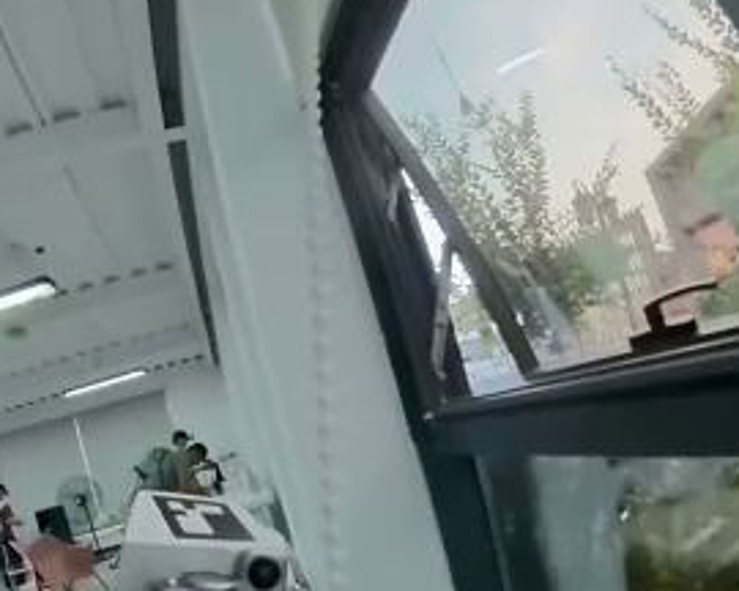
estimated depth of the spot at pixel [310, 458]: 70.5 cm
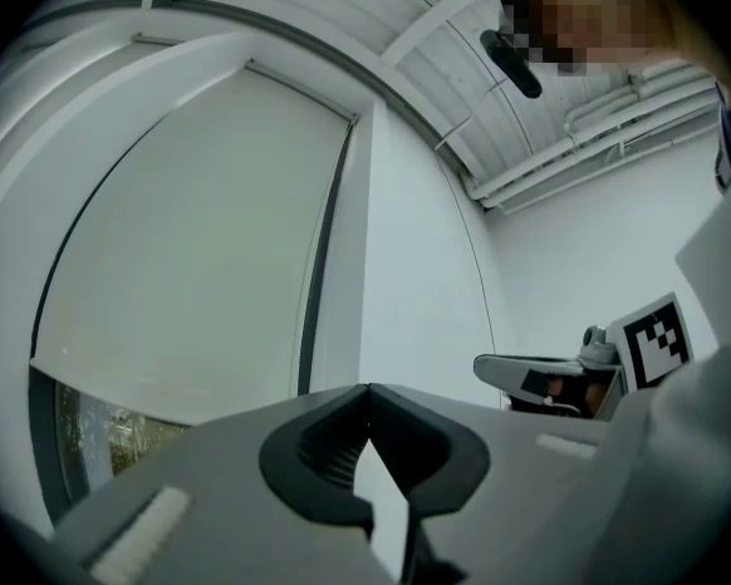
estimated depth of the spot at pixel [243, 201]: 48.6 cm
